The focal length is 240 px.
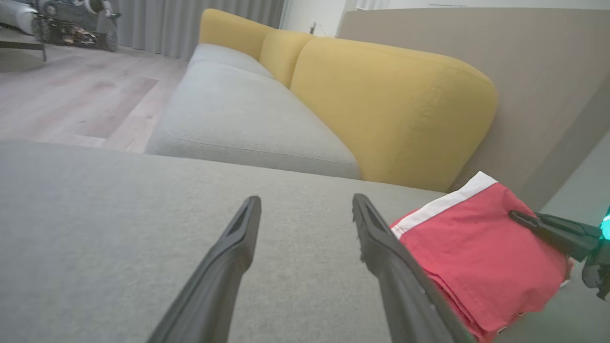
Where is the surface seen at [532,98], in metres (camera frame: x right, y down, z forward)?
(0.632, -0.204, 0.632)

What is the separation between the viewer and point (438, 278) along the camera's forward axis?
9.72 inches

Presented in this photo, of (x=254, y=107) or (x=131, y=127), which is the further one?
(x=131, y=127)

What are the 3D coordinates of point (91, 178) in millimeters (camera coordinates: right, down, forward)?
(-248, 8, 264)

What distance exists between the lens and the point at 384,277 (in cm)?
7.4

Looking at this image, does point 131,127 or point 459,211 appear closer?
point 459,211

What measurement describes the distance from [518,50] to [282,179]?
0.819m

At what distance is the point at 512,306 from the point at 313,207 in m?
0.240

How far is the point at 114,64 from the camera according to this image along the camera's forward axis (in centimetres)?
202.7

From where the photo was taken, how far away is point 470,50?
0.815m

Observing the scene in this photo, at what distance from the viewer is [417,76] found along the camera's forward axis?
24.95 inches

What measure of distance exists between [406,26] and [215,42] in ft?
6.758

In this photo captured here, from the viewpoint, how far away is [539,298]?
0.707 ft

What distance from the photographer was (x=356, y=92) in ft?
2.794

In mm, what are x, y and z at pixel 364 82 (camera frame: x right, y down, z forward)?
(205, -305, 819)

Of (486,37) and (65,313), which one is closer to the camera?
(65,313)

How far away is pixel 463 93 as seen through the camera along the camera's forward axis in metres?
0.601

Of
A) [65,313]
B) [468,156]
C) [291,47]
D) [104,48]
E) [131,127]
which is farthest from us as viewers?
[104,48]

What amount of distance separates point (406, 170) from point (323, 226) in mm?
477

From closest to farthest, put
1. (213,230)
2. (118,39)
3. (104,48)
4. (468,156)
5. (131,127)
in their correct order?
(213,230) < (468,156) < (131,127) < (104,48) < (118,39)

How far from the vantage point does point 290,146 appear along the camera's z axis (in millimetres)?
614

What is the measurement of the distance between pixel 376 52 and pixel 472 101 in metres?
0.371

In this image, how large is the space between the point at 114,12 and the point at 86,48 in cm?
49.5
